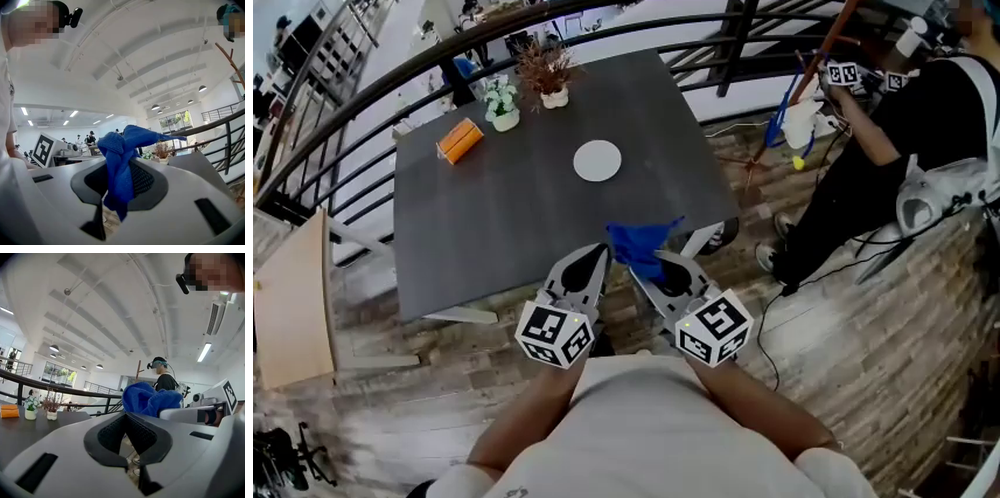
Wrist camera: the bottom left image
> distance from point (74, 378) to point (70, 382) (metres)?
Around 0.722 metres, point to point.
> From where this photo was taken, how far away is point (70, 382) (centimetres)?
I'd estimate 671.6 centimetres.
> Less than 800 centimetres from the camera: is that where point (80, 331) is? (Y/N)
Y.
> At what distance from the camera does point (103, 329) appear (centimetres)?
That's 319.3 centimetres.
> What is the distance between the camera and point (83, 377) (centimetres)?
Close to 745.3 centimetres.
